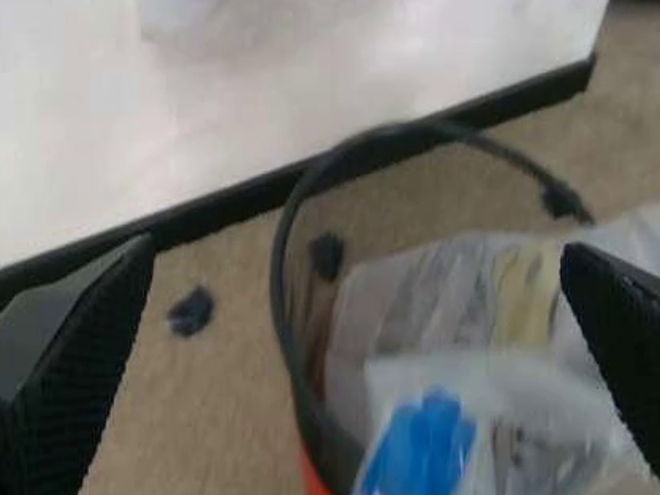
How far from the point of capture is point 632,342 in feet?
0.331

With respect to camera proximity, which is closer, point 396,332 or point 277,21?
point 396,332

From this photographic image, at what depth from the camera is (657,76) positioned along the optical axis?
90.2cm

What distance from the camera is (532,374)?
24.7 centimetres

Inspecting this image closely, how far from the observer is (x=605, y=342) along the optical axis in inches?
4.31

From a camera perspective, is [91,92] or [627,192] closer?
[91,92]

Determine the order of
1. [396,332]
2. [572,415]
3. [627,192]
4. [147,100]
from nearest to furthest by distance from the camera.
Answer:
[572,415] → [396,332] → [147,100] → [627,192]

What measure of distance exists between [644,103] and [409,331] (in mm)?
673

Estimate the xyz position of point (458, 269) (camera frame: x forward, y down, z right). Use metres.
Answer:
(0.413, 0.014, 0.101)

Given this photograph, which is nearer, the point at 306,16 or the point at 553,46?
the point at 306,16

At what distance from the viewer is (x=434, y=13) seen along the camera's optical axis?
2.139ft

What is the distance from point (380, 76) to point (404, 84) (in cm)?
4.3

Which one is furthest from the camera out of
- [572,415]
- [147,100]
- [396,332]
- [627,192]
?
[627,192]

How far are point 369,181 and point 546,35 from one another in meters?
0.501

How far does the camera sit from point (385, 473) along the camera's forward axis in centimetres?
23.3

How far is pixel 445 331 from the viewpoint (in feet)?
1.339

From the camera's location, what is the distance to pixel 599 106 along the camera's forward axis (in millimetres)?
854

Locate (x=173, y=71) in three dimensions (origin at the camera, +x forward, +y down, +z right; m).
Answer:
(0.536, -0.138, -0.165)

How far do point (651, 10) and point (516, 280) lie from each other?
34.62 inches

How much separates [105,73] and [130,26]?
4.7 cm

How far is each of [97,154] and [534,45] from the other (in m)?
0.613

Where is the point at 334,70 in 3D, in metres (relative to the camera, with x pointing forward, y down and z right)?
(0.631, -0.161, 0.005)

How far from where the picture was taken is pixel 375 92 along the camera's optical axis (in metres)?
0.682
